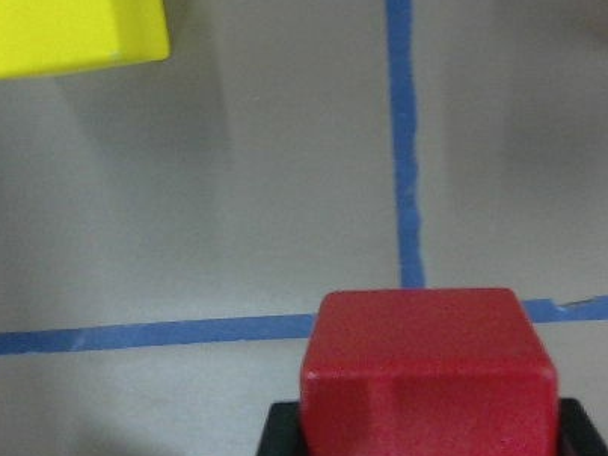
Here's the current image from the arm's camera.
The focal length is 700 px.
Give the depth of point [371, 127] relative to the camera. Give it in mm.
261 mm.
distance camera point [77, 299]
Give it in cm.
29.6 cm.
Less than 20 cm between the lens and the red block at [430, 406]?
Yes.
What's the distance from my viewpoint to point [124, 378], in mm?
302 mm.
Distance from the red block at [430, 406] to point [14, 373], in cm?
22.8 cm.
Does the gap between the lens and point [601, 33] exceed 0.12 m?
Yes.
